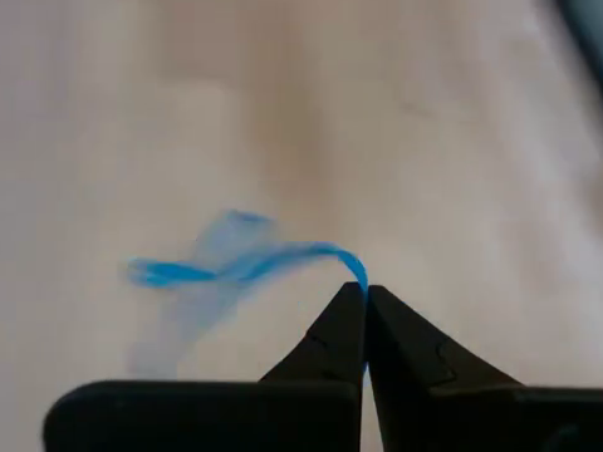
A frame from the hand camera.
Of the two, the spot at x=342, y=322 and the spot at x=557, y=73, which is closest to the camera?
the spot at x=342, y=322
From where this photo was taken, how far away is the spot at x=421, y=332? No need to be exact.
8 cm
quick q: the spot at x=332, y=58 under 20 cm from the cam?
no
